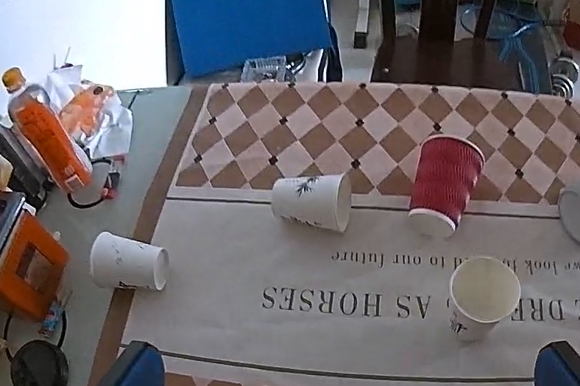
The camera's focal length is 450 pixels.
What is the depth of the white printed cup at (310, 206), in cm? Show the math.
Physical span: about 6.0 cm
Opposite edges: (310, 176), (310, 225)
Span in the image = 225 - 176 = 49 px
Depth = focal length * physical span / span in the image = 450 * 6.0 / 49 = 55.1 cm
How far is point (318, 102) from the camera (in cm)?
73.5
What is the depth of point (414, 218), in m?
0.554
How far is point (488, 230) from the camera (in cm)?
58.5
